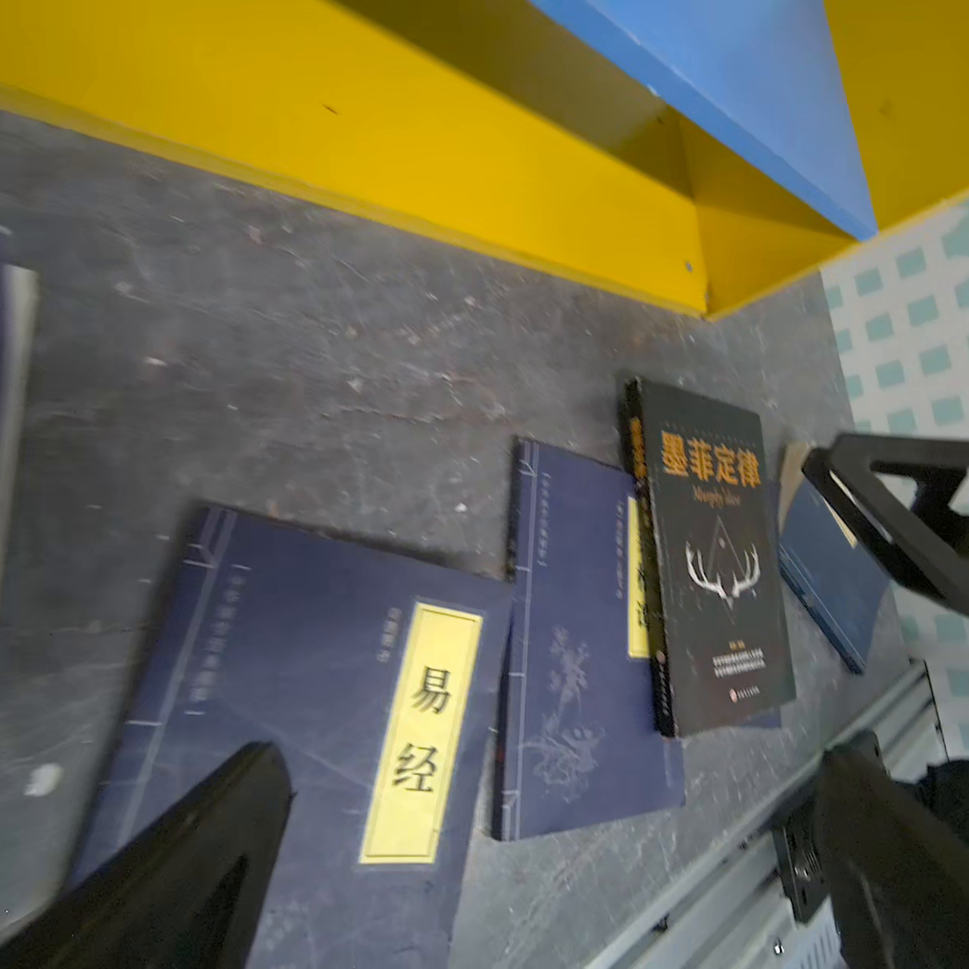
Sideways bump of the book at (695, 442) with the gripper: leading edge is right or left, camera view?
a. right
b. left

a

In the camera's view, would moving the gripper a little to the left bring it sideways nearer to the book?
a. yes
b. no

b

